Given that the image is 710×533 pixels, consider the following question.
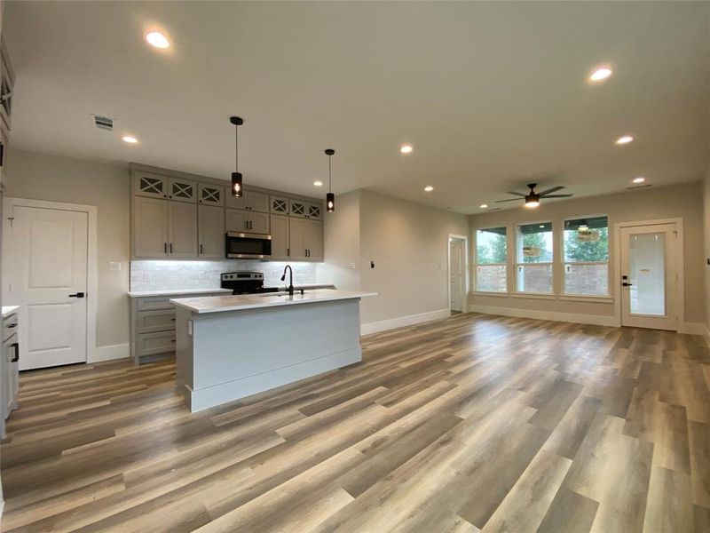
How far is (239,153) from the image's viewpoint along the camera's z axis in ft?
13.1

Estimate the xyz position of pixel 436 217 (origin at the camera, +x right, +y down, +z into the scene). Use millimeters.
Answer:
(2002, -1214, 7477)

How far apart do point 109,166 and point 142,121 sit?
189 cm

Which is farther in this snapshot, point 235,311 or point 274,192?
point 274,192

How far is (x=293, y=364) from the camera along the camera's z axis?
339 centimetres

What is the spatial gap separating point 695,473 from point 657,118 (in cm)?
323

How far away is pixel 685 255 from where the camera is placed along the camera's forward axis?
18.5 feet

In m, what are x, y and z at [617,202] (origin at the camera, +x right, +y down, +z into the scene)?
(5.49, -1.35, 6.35)

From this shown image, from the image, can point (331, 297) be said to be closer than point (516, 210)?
Yes

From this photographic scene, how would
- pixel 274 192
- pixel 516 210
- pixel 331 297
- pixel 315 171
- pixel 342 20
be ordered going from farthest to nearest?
pixel 516 210 → pixel 274 192 → pixel 315 171 → pixel 331 297 → pixel 342 20

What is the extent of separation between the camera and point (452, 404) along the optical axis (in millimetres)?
2824

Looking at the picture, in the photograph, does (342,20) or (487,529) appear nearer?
(487,529)

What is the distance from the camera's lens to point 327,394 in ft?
10.0

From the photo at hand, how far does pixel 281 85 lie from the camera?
2.54 meters

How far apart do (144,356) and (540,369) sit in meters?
5.20

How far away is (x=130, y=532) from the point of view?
1491 mm

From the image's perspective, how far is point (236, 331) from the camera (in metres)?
2.96

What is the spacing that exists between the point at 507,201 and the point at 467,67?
469 centimetres

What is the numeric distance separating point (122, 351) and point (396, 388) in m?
4.02

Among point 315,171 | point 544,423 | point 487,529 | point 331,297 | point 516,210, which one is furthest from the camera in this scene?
point 516,210

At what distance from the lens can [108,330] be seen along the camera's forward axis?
4348 millimetres

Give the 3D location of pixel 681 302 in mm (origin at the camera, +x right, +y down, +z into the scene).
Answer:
(6100, 672, 5672)

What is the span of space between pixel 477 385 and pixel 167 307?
421 cm
